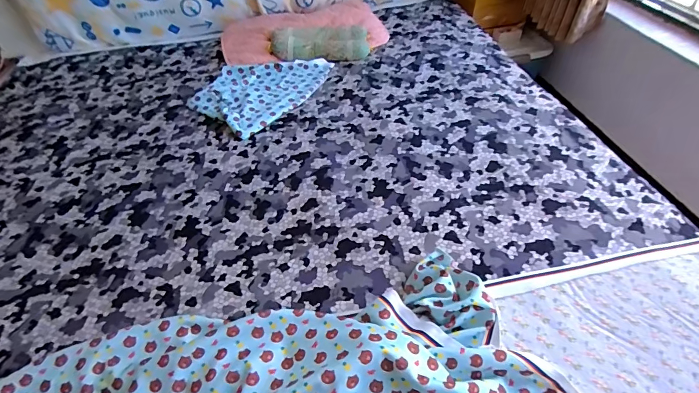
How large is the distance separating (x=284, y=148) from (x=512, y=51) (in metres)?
1.531

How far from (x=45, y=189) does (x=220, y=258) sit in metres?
0.650

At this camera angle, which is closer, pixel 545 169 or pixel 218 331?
pixel 218 331

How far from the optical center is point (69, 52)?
5.483 ft

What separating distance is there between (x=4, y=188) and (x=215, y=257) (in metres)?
0.757

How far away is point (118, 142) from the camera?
1.234 meters

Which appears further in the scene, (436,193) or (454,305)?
(436,193)

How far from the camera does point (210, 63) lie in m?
1.579

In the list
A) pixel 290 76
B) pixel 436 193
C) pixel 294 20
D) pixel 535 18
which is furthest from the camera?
pixel 535 18

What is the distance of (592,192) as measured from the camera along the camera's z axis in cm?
92.0

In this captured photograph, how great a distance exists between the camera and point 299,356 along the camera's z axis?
0.637 meters

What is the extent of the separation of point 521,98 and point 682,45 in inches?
31.89

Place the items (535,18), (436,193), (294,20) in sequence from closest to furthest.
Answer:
1. (436,193)
2. (294,20)
3. (535,18)

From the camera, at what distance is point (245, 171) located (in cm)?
108.3

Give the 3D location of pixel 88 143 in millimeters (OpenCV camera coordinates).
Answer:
(-864, -177, 1239)

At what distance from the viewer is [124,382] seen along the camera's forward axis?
2.146 feet

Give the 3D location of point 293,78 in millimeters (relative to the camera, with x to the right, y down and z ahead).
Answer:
(-213, -451, 1430)

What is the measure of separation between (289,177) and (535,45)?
1639mm

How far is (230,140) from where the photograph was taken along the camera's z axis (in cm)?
119.7

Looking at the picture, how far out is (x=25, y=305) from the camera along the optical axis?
2.649 feet

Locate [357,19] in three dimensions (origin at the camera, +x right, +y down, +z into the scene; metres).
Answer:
(0.037, -0.773, 1.634)

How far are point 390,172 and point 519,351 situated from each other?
52.3 cm
